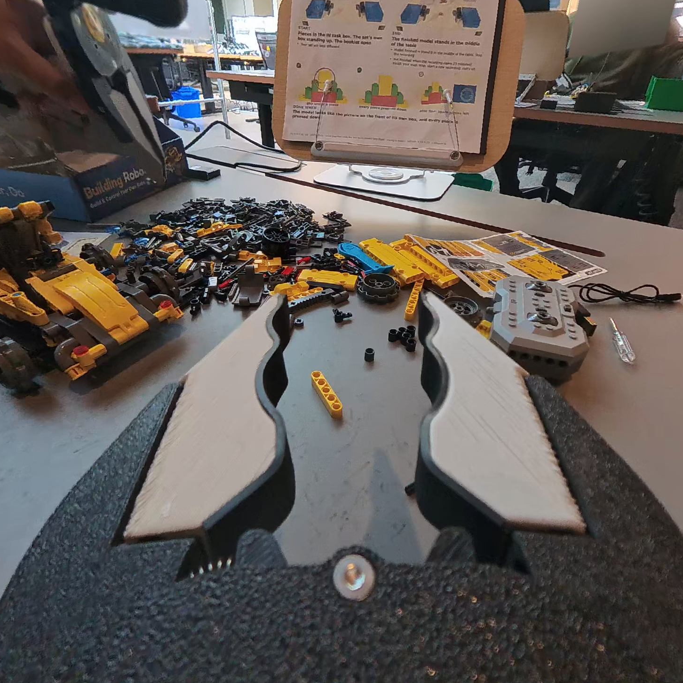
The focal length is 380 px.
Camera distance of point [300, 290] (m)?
0.352 meters

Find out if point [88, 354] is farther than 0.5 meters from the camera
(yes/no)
no

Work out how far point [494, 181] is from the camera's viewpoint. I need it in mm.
2632 millimeters

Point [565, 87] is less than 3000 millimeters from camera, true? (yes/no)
yes

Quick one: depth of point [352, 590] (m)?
0.053 meters

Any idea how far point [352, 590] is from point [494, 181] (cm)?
304.4 centimeters

